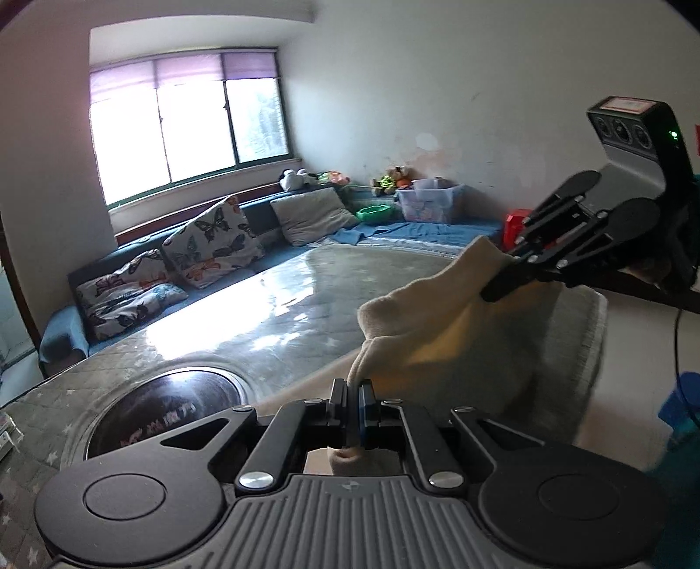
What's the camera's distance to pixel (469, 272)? 0.7 feet
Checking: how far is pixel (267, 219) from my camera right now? 7.3 feet
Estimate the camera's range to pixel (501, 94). 5.1 feet
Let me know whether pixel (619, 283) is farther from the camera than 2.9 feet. yes
